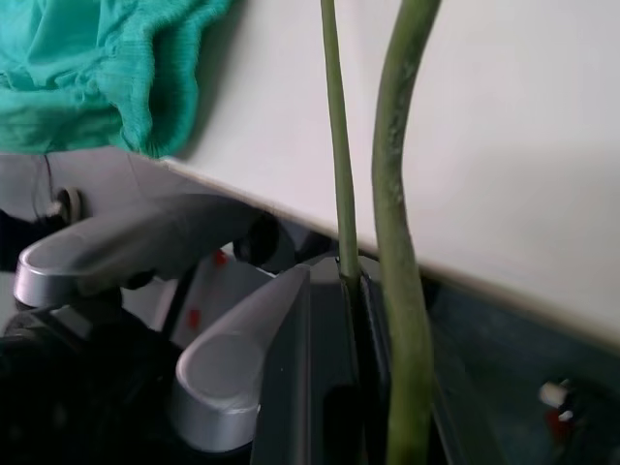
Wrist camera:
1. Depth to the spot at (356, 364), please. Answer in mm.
61 millimeters
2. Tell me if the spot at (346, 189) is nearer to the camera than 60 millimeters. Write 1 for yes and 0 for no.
0
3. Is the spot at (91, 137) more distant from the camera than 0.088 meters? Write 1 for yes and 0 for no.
1
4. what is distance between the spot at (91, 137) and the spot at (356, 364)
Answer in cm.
21.3 centimeters
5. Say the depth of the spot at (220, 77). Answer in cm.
18.5 centimeters
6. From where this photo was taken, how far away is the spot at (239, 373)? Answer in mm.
272 millimeters
